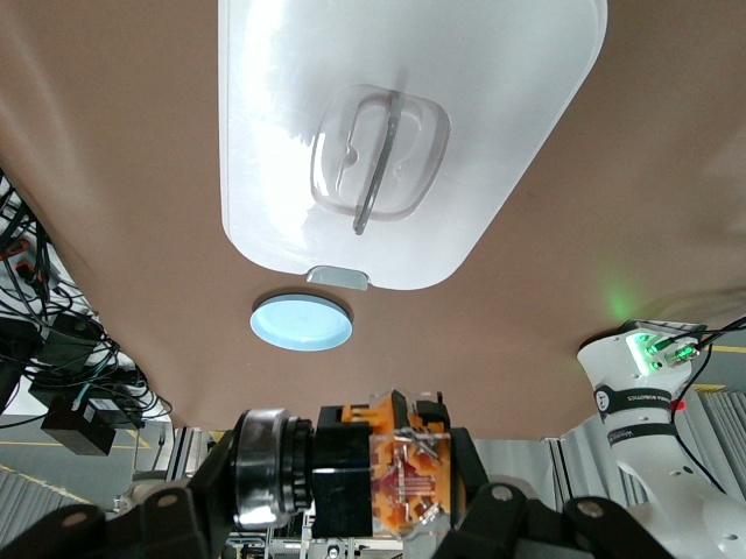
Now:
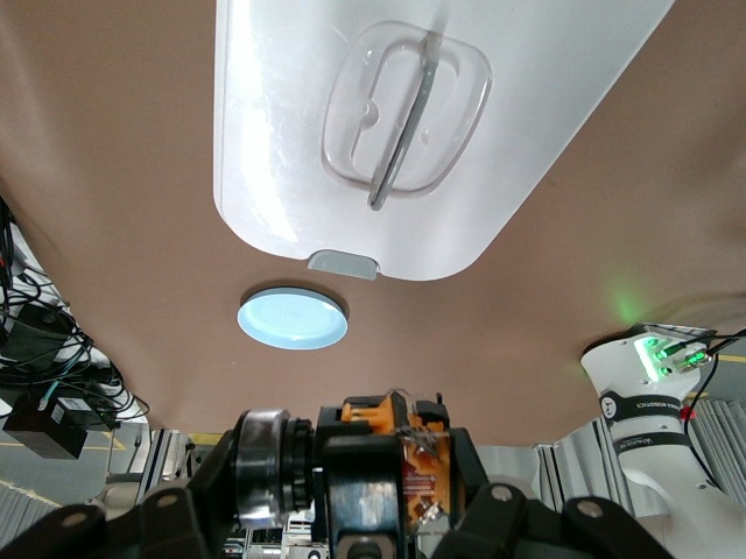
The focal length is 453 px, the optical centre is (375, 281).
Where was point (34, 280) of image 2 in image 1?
[66, 292]
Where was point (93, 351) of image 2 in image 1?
[120, 355]
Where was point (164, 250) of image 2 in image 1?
[182, 264]
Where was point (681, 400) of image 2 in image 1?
[672, 392]
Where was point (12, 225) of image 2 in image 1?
[48, 245]
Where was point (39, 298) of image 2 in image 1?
[71, 308]
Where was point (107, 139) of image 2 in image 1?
[130, 169]
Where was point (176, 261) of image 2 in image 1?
[193, 273]
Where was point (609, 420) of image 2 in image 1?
[602, 413]
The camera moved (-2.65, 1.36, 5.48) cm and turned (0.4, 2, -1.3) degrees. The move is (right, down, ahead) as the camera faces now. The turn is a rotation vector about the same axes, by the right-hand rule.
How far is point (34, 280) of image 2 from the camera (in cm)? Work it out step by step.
Match in image 1: (66, 292)
Lens distortion: small
With the camera's turn undone = (66, 292) rotated by (-0.4, -2, 1.3) degrees = (42, 288)
Parallax in x = 42 - 34 = 8 px, too small to triangulate
Depth ≈ 71.5 cm
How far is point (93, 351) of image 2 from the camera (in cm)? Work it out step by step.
Match in image 1: (120, 355)
Lens distortion: small
With the camera's turn undone = (120, 355) rotated by (-0.4, -2, 1.3) degrees = (97, 354)
Parallax in x = 97 - 93 = 4 px, too small to triangulate
Depth ≈ 91.2 cm
